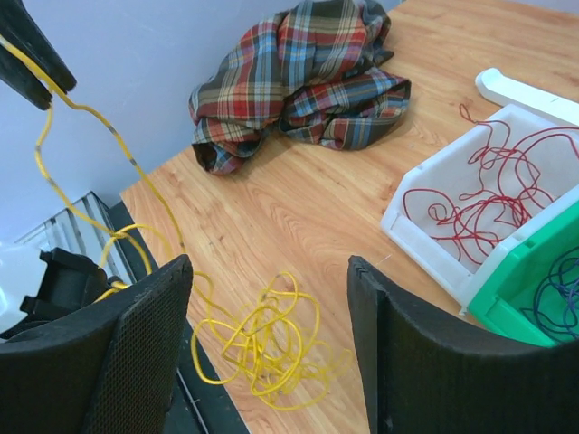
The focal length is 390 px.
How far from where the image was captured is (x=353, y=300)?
13.2 centimetres

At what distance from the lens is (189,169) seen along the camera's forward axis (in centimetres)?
61.5

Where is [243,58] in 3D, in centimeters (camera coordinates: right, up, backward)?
(-6.3, 22.0, -53.7)

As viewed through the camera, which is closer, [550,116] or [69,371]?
[69,371]

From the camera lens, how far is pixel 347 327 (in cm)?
38.9

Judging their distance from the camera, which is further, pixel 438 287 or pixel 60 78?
pixel 438 287

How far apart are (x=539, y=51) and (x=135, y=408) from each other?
0.67m

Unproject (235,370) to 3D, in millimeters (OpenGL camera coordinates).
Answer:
(-55, -156, -396)

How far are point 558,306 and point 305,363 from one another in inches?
9.12

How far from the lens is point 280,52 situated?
0.53 meters

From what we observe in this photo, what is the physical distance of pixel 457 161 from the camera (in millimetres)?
399

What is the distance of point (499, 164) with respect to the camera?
0.41 metres

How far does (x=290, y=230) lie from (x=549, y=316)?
0.28 meters

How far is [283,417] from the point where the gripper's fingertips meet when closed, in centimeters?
26.4

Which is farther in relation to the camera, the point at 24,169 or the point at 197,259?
the point at 24,169

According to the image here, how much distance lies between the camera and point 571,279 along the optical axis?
349 millimetres

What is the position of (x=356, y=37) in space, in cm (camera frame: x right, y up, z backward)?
(9.1, 24.2, -52.2)

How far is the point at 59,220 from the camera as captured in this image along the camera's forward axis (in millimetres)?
630

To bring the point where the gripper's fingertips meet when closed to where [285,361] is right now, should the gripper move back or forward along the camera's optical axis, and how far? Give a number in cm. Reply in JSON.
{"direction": "forward", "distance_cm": 23.7}

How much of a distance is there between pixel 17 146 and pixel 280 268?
0.43m

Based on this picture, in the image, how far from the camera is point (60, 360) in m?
0.06

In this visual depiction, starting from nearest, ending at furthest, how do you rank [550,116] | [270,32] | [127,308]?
1. [127,308]
2. [550,116]
3. [270,32]

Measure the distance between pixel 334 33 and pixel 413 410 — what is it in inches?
21.76

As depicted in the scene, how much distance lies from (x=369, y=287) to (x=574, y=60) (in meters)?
0.60

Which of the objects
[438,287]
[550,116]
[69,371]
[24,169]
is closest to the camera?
[69,371]

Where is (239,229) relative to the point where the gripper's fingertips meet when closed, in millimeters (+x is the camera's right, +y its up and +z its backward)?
(-58, 3, -360)

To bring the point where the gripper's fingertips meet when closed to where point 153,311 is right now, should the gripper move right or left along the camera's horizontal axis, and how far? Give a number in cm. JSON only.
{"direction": "left", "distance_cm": 2.9}
